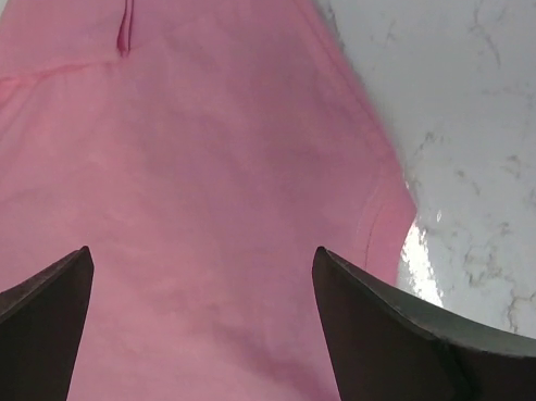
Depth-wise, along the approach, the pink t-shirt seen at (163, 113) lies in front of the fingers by 0.127 metres.
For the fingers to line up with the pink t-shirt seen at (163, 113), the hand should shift 0.023 metres to the left.
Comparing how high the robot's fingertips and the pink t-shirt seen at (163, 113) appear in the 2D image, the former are lower.
